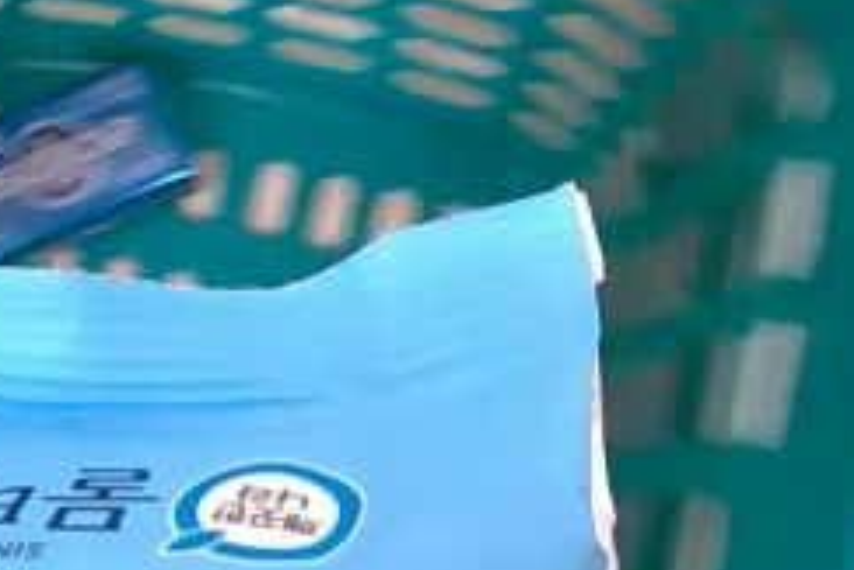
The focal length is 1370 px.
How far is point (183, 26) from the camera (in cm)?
37.1
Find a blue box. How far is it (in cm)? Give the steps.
Pixel: (54, 166)
Edges: (15, 109), (72, 237)
Span in the image = sqrt((72 - 15)^2 + (237 - 109)^2) = 140 px
Actual span ≈ 4.0 cm
Depth = focal length * actual span / span in the image = 1370 * 4.0 / 140 = 39.1 cm
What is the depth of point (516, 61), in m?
0.334
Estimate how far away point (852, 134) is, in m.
0.219
